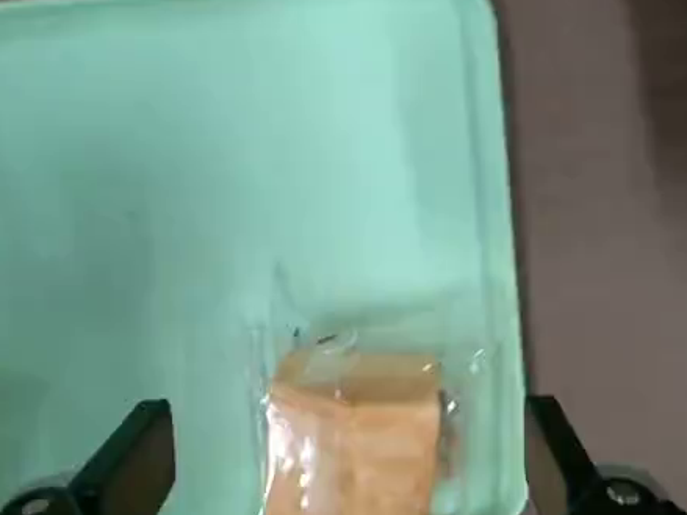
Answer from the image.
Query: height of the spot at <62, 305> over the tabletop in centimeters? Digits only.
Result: 0.0
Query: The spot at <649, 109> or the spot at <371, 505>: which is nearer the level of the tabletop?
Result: spot at <649, 109>
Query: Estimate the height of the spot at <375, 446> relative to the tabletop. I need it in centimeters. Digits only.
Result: 5.0
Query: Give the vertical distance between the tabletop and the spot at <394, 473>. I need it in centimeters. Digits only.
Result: 5.0
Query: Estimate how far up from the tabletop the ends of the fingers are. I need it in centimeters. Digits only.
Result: 12.4
